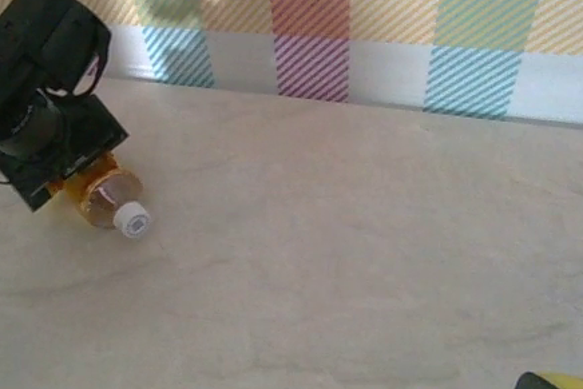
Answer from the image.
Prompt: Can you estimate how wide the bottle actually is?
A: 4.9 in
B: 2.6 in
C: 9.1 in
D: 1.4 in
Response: B: 2.6 in

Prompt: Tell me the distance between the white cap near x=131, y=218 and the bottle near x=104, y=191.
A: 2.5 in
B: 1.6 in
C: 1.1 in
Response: B: 1.6 in

